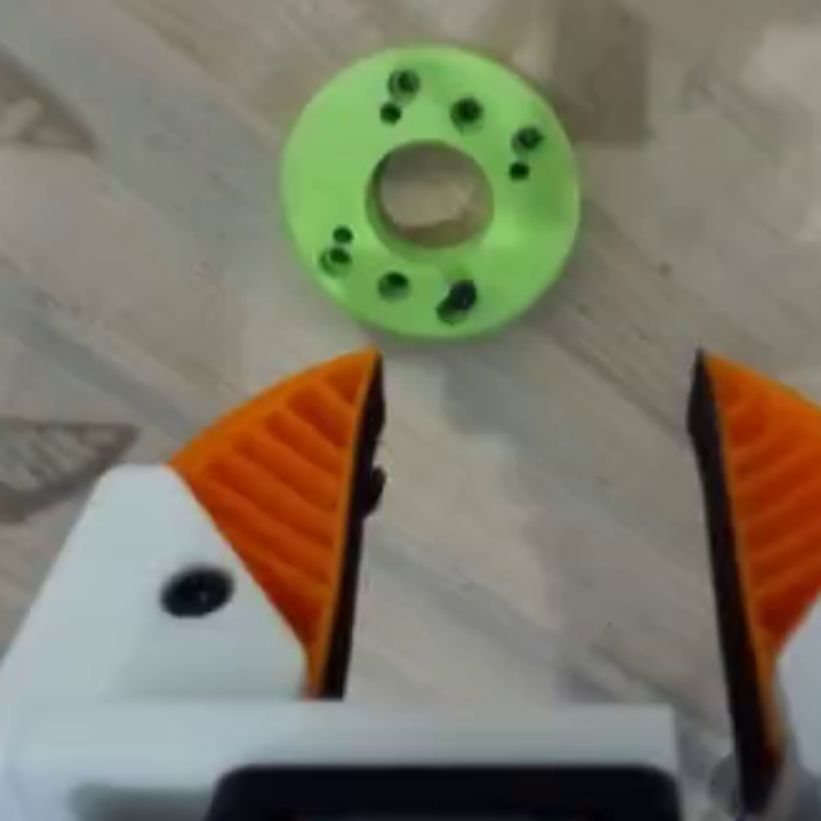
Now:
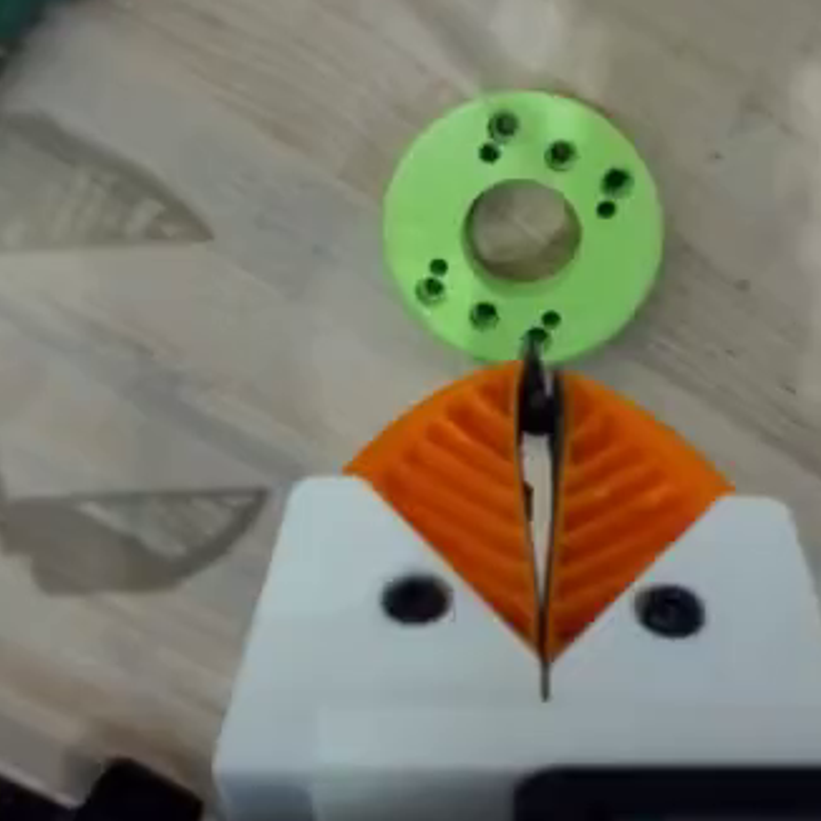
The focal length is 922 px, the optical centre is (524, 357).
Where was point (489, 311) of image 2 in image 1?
[394, 279]
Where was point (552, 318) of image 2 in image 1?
[465, 288]
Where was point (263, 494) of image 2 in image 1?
[128, 434]
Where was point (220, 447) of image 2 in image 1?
[87, 379]
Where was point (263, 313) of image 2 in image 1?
[147, 240]
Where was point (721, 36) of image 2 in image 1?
[672, 6]
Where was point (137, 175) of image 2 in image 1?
[15, 68]
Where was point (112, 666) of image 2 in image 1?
out of view
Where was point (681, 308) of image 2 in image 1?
[597, 287]
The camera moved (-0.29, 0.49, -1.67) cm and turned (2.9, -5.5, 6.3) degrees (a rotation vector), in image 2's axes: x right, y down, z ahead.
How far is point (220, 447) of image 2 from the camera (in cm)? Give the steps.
In image 1: (87, 379)
Lens distortion: small
With the camera's turn undone = (87, 379) rotated by (-2.9, 5.5, -6.3) degrees = (197, 465)
Parallax in x = 197 - 220 = -23 px
Pixels from centre = 197 - 524 = -327 px
Depth = (focal length * move right - pixels from centre * move ahead) / parallax = (922 * (-0.29) - (-327) * (-1.67)) / (-23) = (-267.38 - 546.09) / (-23) = -813.47 / (-23) = 35.4 cm
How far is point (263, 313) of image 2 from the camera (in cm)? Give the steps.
In image 1: (147, 240)
Lens distortion: small
With the camera's turn undone = (147, 240) rotated by (-2.9, 5.5, -6.3) degrees = (240, 326)
Parallax in x = 240 - 263 = -23 px
Pixels from centre = 240 - 524 = -284 px
Depth = (focal length * move right - pixels from centre * move ahead) / parallax = (922 * (-0.29) - (-284) * (-1.67)) / (-23) = (-267.38 - 474.28) / (-23) = -741.66 / (-23) = 32.2 cm
